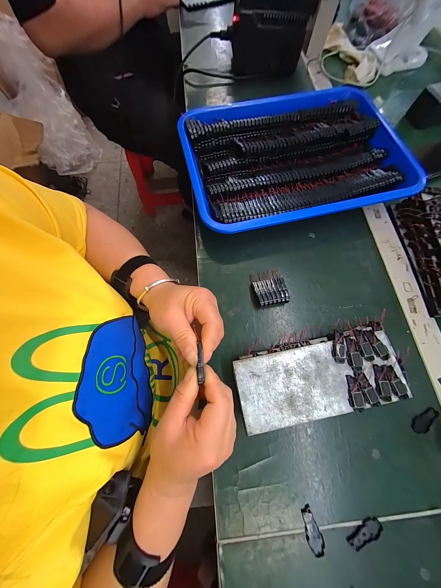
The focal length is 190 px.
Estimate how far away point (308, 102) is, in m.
0.31
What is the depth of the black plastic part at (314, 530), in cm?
20.8
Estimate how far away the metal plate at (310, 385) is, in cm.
23.0
